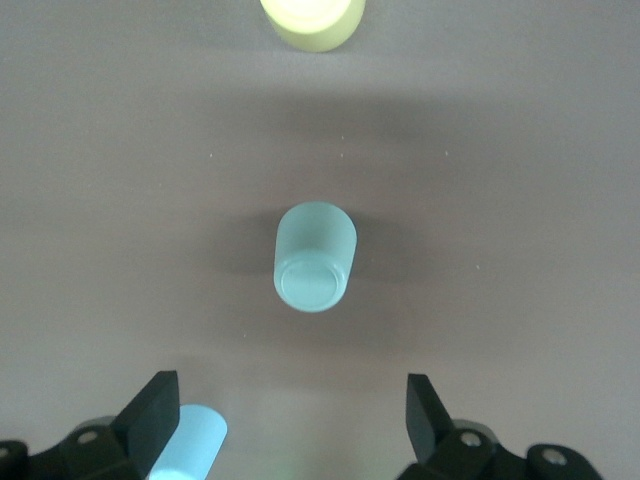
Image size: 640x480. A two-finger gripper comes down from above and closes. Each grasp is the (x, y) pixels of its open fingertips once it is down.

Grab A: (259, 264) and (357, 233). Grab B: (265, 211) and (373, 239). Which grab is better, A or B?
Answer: A

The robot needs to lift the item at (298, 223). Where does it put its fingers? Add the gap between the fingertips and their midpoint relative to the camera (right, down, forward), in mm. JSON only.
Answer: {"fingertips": [[264, 250], [360, 265]], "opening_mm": 80, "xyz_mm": [-8, 14, 320]}

